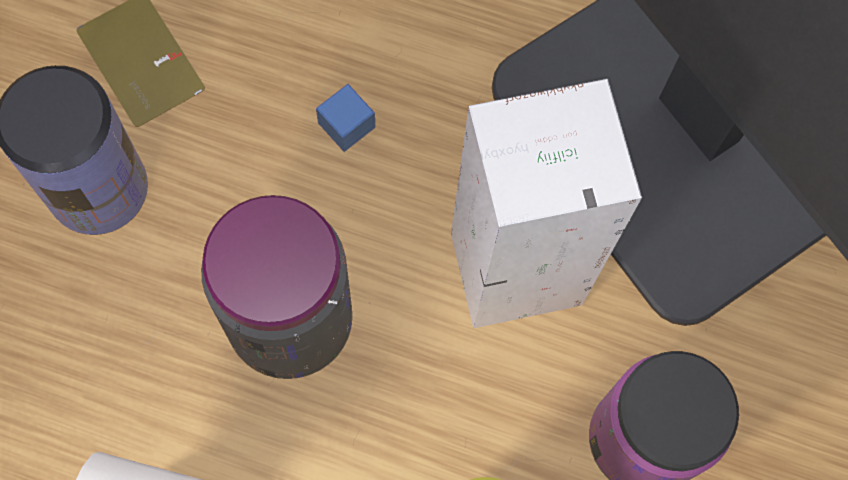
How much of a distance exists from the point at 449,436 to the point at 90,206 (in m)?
0.261

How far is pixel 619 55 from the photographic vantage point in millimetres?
865

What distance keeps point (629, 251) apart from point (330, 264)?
0.227 meters

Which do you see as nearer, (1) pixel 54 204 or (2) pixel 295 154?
(1) pixel 54 204

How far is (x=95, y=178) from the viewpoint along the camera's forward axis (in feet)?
2.443

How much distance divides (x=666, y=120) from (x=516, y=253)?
0.759 ft

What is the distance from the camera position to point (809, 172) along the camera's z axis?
715 mm

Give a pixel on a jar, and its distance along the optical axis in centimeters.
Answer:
[278, 285], 68.4 centimeters

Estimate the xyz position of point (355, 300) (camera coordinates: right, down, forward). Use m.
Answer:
(-0.044, 0.039, 0.820)

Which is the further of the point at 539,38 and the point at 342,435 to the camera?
the point at 539,38

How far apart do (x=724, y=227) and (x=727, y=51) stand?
151mm

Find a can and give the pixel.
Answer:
(72, 149)

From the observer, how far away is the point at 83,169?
2.380 ft

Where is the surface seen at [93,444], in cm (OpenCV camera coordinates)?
(-20.4, 12.6, 78.8)

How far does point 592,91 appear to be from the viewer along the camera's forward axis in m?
0.639

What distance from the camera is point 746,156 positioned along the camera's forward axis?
2.774 feet

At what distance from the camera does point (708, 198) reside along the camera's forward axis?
83.6 centimetres

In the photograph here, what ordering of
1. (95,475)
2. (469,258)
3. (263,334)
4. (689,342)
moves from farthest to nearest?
1. (689,342)
2. (469,258)
3. (263,334)
4. (95,475)

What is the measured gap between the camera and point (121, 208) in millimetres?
803
